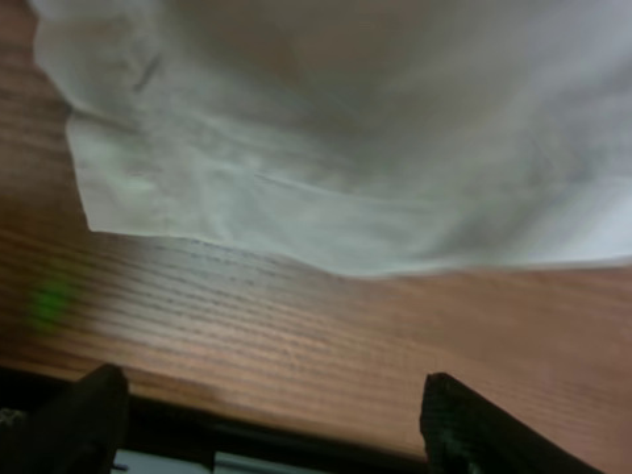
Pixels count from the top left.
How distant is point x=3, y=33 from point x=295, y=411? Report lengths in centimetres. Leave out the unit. 18.9
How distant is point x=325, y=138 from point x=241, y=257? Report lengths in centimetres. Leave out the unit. 5.2
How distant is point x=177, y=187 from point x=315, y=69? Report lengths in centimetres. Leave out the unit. 5.4
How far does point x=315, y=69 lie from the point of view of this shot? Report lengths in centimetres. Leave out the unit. 11.4
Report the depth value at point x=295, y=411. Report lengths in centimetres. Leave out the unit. 21.0
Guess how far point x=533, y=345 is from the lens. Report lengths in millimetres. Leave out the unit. 191
